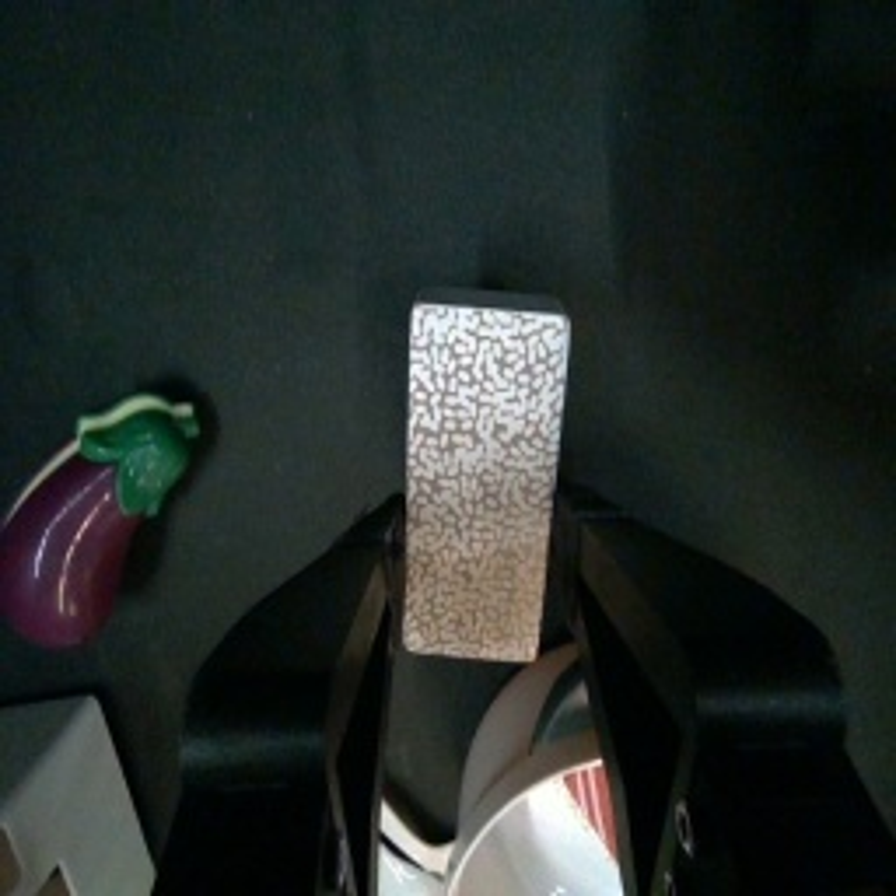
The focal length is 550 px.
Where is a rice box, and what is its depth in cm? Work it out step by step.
Location: (488, 474)
Edges: (407, 478), (553, 485)
Size in pixels = √((553 − 407)² + (485 − 478)²) = 146 px
Real size ≈ 3.6 cm
Distance from the camera = focal length × real size / size in pixels = 550 × 3.6 / 146 = 13.6 cm
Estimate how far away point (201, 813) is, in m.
0.07
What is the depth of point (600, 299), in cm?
17.7
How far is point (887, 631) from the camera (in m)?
0.19
